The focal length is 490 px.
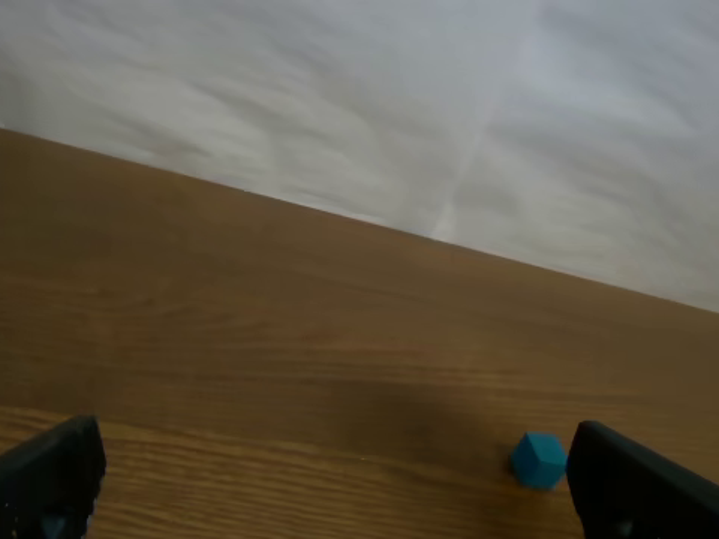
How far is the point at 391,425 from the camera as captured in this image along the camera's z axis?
0.353 meters

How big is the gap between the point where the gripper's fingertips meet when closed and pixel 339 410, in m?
0.260

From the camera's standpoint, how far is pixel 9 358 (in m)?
0.285

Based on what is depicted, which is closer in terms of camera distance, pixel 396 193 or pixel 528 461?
pixel 528 461

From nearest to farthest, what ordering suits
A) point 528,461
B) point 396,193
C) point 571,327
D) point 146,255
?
point 528,461, point 146,255, point 571,327, point 396,193

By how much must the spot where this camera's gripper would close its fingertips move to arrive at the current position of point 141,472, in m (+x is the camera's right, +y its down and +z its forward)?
(-0.113, 0.075, 0.160)

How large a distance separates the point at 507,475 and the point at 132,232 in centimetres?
38.0

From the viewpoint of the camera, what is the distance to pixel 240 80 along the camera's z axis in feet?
1.787

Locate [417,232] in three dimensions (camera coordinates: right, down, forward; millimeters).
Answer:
(79, -51, 681)

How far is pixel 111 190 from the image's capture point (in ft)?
1.635

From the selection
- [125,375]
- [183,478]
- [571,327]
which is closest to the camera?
[183,478]

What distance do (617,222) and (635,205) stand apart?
0.031 meters

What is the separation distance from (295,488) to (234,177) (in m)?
0.424

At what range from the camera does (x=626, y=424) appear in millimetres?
458

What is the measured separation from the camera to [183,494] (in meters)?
0.254

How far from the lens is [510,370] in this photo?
470 millimetres

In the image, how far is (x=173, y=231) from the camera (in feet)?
1.555

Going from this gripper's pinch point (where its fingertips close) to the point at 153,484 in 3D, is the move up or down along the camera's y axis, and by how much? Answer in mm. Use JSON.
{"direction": "down", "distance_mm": 79}

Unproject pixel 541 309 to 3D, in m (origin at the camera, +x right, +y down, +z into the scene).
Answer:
(0.224, 0.049, 0.613)

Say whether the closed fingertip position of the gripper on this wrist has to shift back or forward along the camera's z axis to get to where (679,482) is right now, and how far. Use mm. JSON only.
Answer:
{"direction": "back", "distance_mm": 25}

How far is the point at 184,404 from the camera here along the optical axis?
0.304 meters

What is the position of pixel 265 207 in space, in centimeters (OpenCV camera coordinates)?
(-11.6, -7.6, 59.2)

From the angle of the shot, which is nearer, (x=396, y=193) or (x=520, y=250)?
(x=396, y=193)

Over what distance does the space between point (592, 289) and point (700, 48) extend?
0.327 meters

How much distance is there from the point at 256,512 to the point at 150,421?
0.085 meters
